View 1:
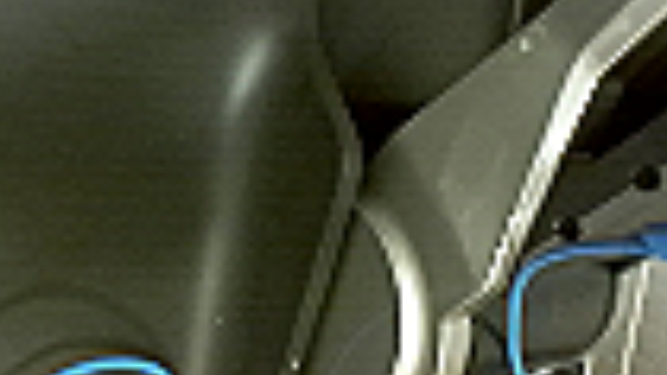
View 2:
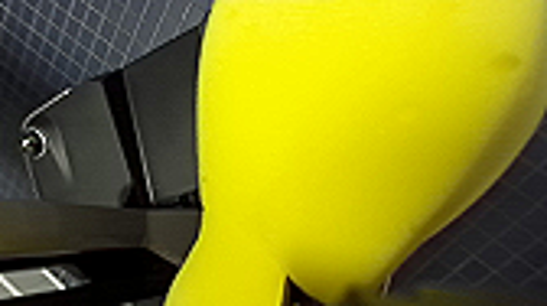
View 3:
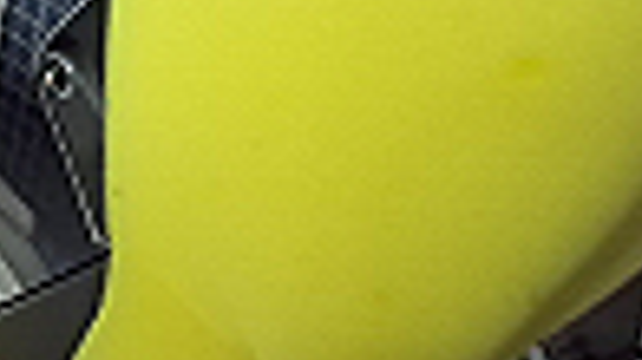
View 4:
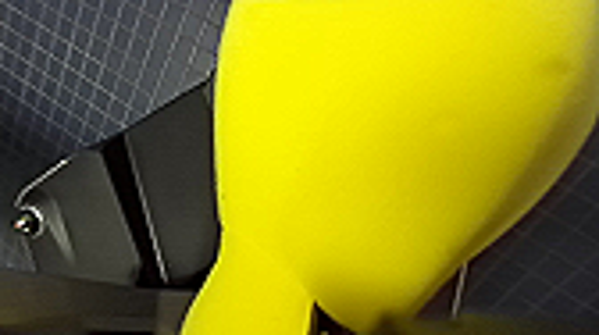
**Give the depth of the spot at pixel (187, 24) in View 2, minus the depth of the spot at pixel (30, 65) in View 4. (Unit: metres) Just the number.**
-0.117

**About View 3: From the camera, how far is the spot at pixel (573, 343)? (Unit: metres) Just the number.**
0.451

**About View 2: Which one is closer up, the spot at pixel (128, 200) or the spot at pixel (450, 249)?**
spot at pixel (128, 200)

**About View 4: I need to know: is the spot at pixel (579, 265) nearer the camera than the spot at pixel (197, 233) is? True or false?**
False

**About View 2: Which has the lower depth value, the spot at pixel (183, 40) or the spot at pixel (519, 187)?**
spot at pixel (183, 40)

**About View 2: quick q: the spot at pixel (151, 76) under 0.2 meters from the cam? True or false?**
False

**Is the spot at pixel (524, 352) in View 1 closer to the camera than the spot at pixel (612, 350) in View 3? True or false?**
True

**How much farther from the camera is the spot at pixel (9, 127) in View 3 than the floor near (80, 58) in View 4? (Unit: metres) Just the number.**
0.363

